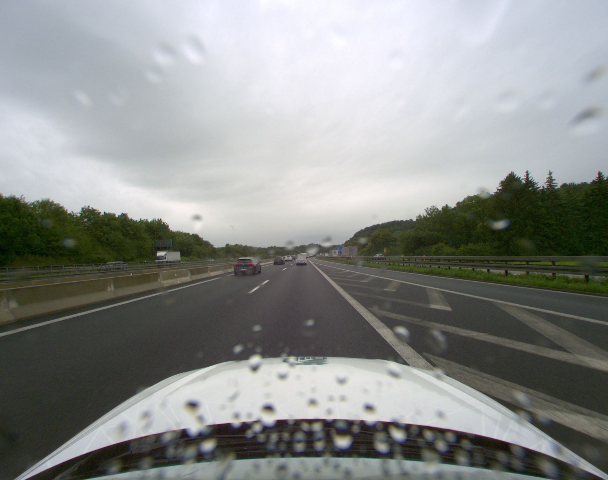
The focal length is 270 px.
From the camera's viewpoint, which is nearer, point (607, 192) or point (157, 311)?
point (157, 311)

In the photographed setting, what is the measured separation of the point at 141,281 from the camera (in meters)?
12.1

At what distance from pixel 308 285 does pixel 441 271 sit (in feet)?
35.2

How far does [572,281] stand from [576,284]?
148cm

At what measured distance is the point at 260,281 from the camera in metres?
16.0

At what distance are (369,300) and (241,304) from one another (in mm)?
4158

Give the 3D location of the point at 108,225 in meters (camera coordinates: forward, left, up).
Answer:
(68.82, 49.76, 3.59)

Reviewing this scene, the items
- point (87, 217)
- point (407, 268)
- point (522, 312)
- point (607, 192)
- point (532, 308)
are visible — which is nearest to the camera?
point (522, 312)

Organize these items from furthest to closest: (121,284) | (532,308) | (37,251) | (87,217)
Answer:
(87,217)
(37,251)
(121,284)
(532,308)

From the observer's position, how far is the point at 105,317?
6.84m

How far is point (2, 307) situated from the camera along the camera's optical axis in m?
6.43

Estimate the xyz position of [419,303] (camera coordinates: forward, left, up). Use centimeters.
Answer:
(818, -348, -192)

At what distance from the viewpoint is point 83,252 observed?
5307cm

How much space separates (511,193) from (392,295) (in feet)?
226

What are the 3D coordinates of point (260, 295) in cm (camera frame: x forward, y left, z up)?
(1049, 172, -216)

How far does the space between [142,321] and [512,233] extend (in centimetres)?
7181

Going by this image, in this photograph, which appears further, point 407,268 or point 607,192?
point 607,192

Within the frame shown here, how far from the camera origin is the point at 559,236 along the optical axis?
55442 mm

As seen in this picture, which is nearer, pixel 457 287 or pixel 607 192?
pixel 457 287

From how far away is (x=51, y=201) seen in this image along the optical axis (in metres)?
53.5

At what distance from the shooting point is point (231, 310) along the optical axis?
24.7ft

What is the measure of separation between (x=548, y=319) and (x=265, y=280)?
545 inches

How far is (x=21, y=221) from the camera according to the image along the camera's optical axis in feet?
126
